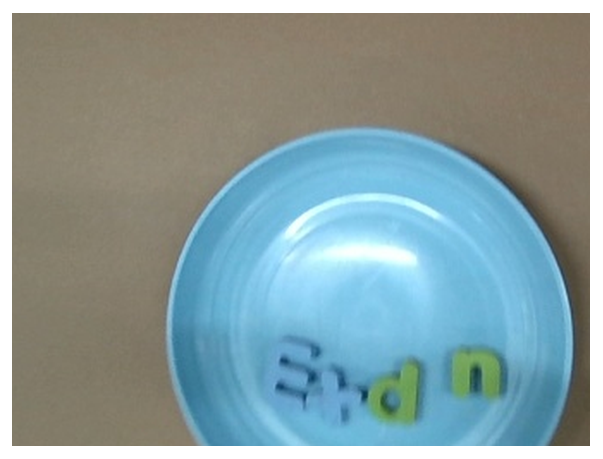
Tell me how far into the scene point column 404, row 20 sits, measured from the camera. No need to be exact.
~13 inches.

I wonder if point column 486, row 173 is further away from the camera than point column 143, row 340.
No.

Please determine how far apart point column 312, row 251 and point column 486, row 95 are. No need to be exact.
~5 inches.

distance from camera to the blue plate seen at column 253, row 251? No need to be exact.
~14 inches.

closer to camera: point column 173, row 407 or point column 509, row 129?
Point column 509, row 129.

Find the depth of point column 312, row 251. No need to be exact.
~14 inches.

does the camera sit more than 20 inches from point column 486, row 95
No.

